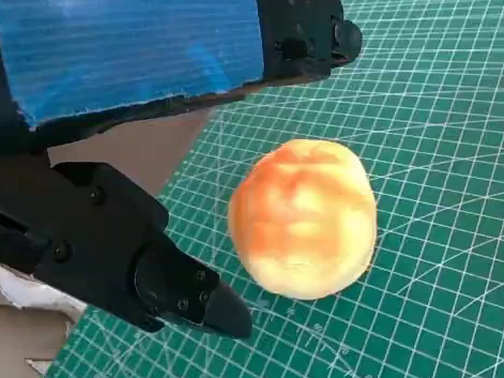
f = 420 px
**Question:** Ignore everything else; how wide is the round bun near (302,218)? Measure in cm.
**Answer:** Roughly 6.9 cm.

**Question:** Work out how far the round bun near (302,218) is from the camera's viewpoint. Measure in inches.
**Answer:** It's about 7.1 in away.

